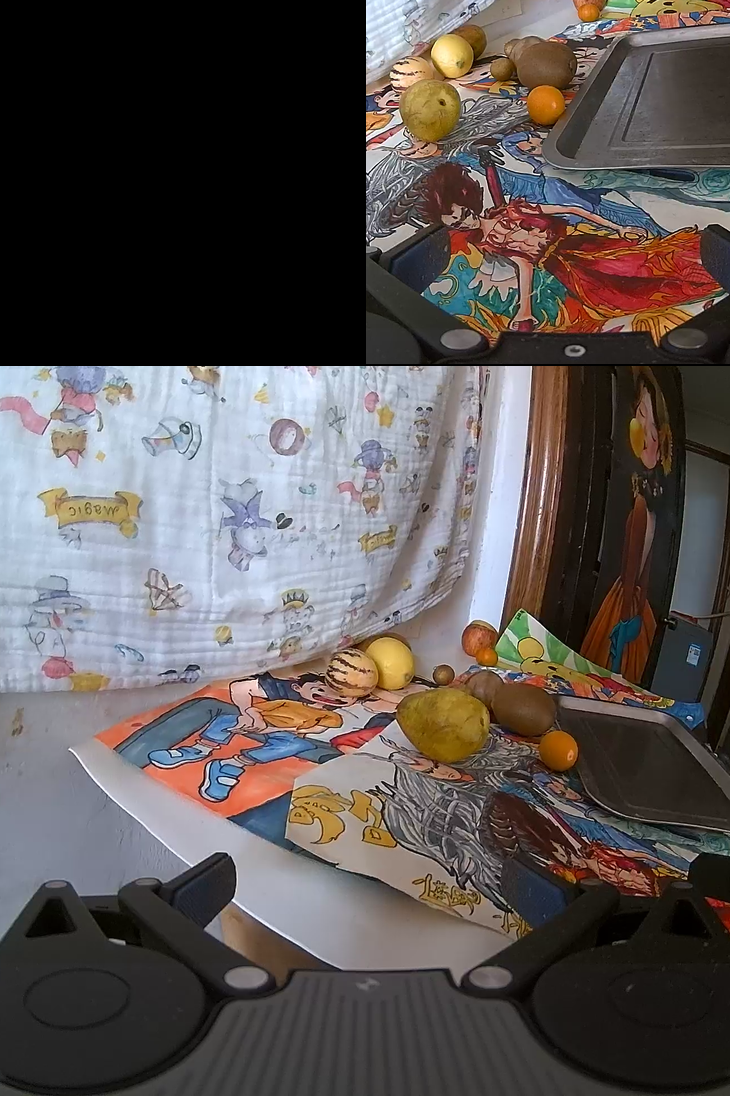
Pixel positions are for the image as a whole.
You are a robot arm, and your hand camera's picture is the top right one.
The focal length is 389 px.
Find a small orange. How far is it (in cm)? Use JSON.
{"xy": [545, 103], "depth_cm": 32.2}
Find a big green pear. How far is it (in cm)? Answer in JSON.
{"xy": [429, 109], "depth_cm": 30.5}
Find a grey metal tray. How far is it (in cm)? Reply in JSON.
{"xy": [690, 150], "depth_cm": 26.0}
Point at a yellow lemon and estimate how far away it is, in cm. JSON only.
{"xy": [451, 56], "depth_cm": 45.6}
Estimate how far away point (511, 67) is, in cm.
43.7
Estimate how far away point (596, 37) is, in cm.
55.7
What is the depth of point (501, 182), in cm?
26.6
